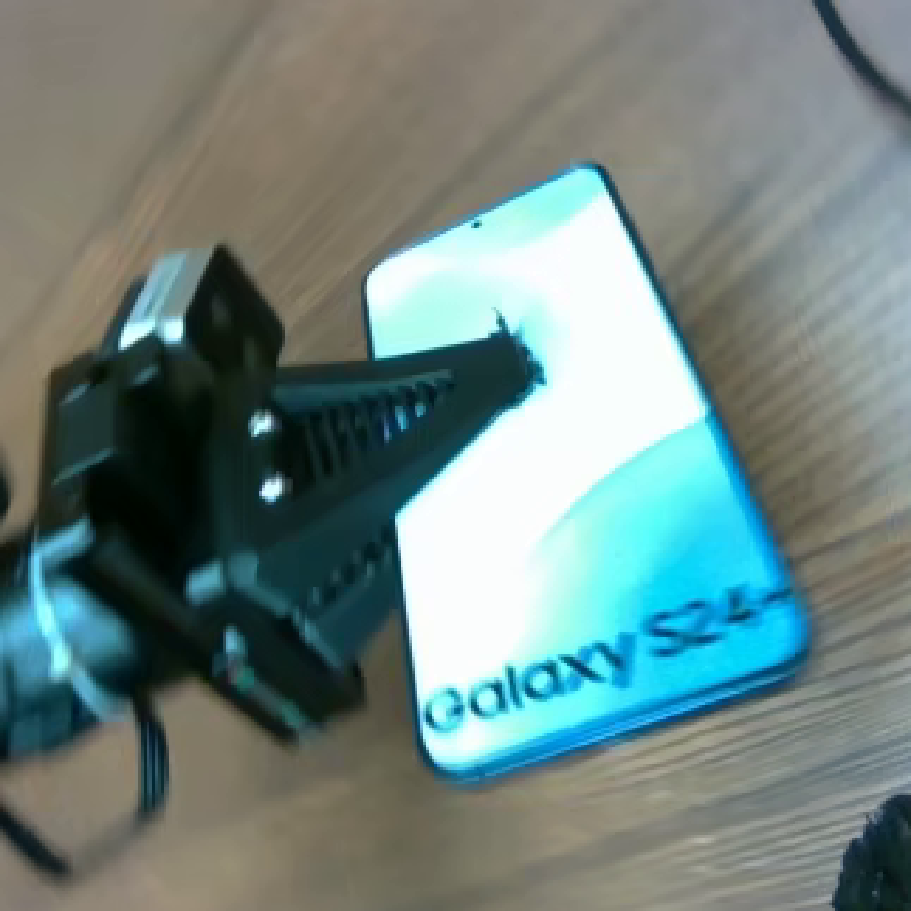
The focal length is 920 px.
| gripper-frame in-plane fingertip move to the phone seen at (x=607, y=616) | 34 mm right, 22 mm down |
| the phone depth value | 176 mm |
